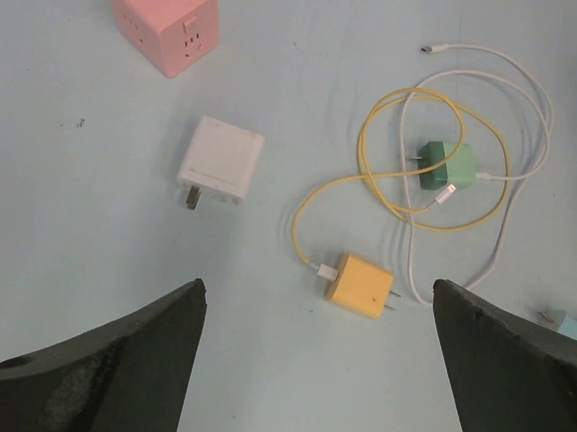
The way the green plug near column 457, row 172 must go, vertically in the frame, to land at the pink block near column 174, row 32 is up.
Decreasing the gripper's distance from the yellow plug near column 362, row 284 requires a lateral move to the right.
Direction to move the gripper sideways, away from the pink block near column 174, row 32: right.
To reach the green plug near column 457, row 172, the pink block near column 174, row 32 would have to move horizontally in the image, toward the right.
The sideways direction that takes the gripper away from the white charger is right.
